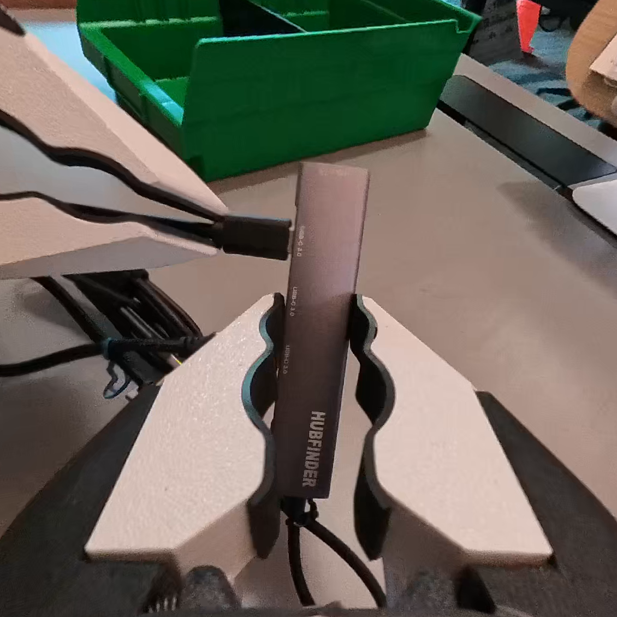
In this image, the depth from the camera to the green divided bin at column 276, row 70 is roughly 32.2 cm.
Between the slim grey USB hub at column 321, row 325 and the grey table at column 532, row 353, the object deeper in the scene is the grey table.
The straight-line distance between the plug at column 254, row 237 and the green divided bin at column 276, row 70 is 23.5 cm.
